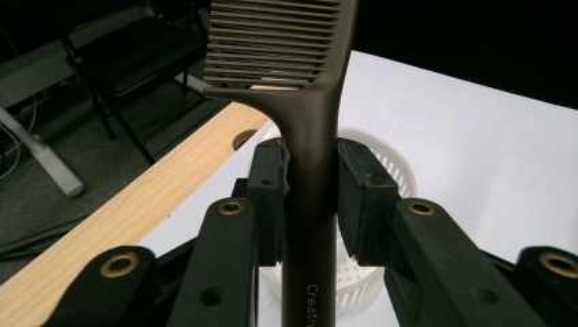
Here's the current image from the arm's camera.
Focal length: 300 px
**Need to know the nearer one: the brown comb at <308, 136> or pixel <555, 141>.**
That's the brown comb at <308, 136>.

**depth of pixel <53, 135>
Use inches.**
It's about 56 in away.

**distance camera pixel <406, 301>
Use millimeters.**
Roughly 70 mm from the viewpoint.

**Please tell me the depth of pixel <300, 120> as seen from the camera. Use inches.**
Its depth is about 4 in.

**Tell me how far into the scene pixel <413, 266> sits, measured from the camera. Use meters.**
Around 0.06 m.

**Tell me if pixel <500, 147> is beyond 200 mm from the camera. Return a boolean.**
True

